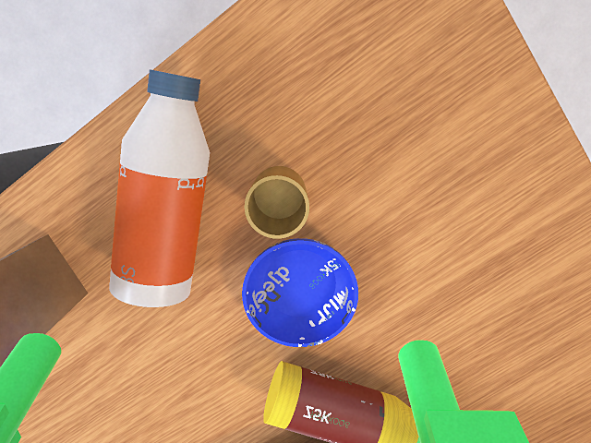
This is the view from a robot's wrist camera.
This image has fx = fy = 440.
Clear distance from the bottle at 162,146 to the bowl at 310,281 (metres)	0.035m
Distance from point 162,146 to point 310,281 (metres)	0.145m
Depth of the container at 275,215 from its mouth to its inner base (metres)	0.037m
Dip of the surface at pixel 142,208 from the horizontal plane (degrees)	7°
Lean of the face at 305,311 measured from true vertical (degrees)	89°
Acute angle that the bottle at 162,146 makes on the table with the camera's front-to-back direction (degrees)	12°
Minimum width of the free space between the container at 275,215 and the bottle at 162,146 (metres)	0.028m
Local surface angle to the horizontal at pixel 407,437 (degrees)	32°
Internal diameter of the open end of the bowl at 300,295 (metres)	0.076m
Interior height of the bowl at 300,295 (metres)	0.020m
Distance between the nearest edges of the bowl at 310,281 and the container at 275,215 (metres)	0.010m
